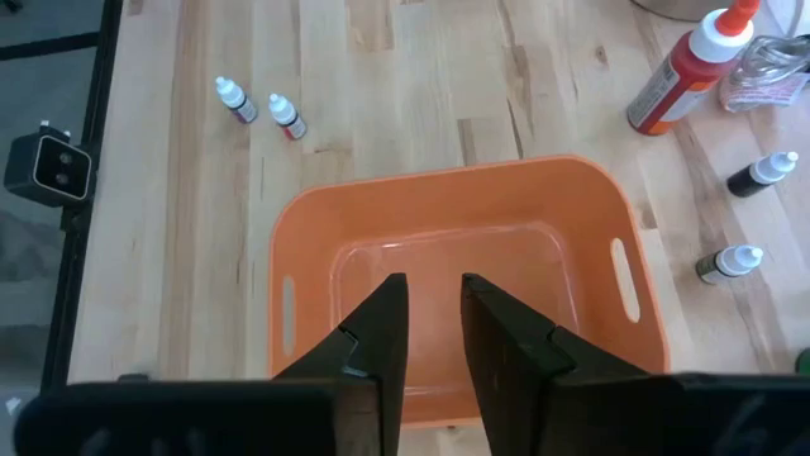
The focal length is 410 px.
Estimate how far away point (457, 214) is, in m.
0.289
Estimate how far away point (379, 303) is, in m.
0.086
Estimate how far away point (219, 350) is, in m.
0.304
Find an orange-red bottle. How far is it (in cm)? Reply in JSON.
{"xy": [699, 62], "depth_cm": 24.6}
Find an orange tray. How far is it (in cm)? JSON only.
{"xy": [519, 222], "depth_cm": 30.1}
